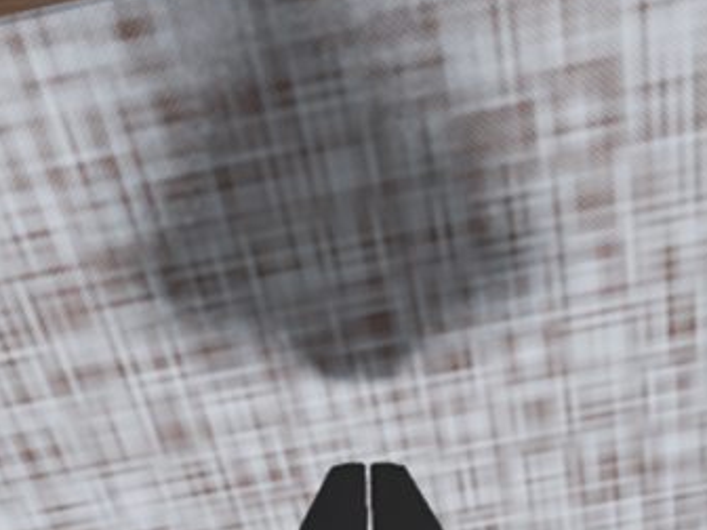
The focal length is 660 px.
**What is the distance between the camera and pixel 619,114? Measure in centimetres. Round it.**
15

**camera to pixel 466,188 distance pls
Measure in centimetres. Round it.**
16

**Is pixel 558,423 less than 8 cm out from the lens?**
No

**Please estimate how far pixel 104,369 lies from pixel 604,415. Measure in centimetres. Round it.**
13

